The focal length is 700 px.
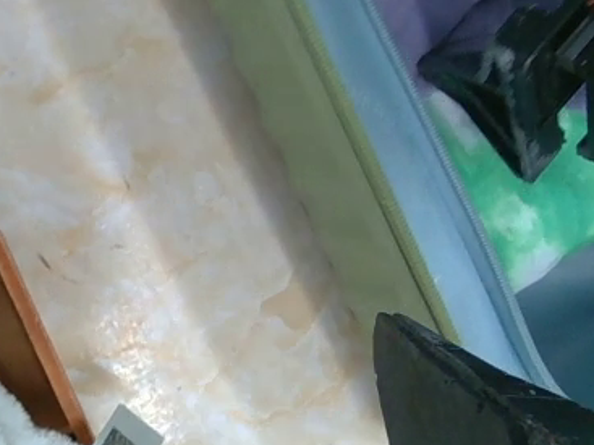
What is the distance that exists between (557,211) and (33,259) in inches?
10.43

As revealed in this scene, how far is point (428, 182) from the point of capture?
11.41 inches

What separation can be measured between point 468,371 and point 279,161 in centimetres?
26.7

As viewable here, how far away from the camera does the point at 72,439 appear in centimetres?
28.7

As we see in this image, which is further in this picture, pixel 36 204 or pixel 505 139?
pixel 36 204

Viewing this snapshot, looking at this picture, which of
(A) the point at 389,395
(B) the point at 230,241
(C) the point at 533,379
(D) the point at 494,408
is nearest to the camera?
(D) the point at 494,408

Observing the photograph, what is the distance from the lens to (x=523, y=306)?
0.430 metres

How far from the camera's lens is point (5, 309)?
29.7cm

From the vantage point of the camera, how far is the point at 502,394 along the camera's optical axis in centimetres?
10.4

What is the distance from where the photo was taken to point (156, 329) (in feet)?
1.143

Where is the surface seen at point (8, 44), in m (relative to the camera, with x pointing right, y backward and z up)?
(-0.137, -0.317, 0.085)

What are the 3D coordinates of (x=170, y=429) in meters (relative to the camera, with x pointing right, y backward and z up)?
(-0.065, -0.353, -0.107)

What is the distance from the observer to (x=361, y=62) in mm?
277

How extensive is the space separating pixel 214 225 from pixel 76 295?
0.079 metres

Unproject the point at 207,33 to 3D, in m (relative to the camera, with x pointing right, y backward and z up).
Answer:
(-0.046, -0.356, 0.096)

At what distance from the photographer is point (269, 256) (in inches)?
14.64

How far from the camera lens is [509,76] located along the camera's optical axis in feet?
0.841

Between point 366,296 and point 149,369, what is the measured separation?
0.114 metres

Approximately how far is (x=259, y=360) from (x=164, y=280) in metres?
0.067

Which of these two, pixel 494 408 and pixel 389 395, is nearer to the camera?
pixel 494 408

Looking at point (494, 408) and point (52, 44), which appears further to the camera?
point (52, 44)

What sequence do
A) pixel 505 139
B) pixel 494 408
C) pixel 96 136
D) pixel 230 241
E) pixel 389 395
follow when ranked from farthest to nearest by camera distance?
pixel 230 241 → pixel 96 136 → pixel 505 139 → pixel 389 395 → pixel 494 408

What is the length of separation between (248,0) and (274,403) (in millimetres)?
206
